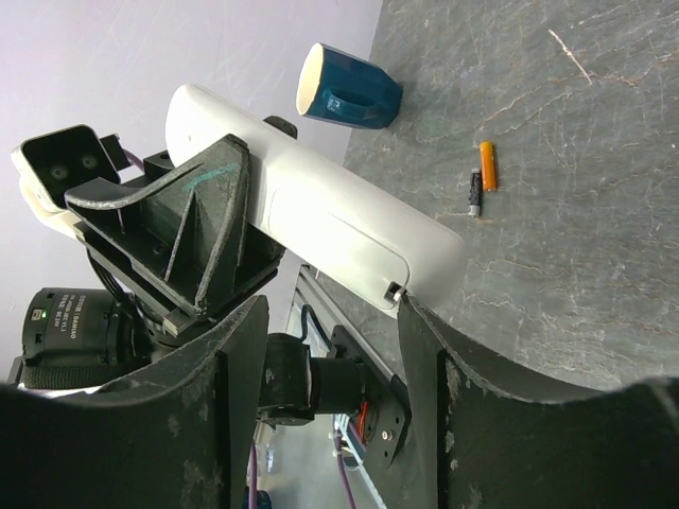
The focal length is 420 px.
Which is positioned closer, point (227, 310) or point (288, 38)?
point (227, 310)

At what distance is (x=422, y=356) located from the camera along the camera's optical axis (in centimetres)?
10.7

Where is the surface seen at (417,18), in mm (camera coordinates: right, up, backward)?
(97, 287, -498)

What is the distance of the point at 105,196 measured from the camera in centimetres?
20.2

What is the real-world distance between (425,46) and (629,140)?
292 millimetres

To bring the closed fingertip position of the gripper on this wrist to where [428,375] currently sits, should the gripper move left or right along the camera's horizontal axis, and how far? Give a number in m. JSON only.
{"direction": "right", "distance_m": 0.025}

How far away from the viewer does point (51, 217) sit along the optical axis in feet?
0.782

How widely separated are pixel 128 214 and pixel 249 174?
0.268 feet

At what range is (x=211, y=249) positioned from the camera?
185mm

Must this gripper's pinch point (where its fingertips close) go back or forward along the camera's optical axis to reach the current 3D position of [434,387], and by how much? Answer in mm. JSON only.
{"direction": "back", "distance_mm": 53}

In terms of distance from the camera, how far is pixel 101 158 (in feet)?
0.831

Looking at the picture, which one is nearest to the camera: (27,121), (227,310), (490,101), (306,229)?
(306,229)

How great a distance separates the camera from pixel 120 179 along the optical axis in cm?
26.2

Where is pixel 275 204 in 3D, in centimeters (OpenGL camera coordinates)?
(-2.4, 2.0, -16.2)

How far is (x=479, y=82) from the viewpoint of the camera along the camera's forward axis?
37.9cm

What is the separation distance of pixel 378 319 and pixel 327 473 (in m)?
0.226

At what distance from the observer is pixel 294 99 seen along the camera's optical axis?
65.2cm

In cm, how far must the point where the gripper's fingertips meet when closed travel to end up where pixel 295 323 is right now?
61.3

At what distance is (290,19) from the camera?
61.6 centimetres

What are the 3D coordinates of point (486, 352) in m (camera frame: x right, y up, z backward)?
(0.034, -0.022, -0.094)

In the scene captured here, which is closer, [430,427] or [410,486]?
[430,427]

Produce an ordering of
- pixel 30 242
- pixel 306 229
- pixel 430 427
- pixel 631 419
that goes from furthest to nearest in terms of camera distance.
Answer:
pixel 30 242, pixel 306 229, pixel 430 427, pixel 631 419

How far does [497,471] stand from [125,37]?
67.1cm

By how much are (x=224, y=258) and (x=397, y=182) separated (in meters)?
0.345

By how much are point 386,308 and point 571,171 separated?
0.202 metres

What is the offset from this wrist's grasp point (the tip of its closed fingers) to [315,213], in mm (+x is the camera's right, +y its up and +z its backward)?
(-6, 34, -5)

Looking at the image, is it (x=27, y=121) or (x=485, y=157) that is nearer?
(x=485, y=157)
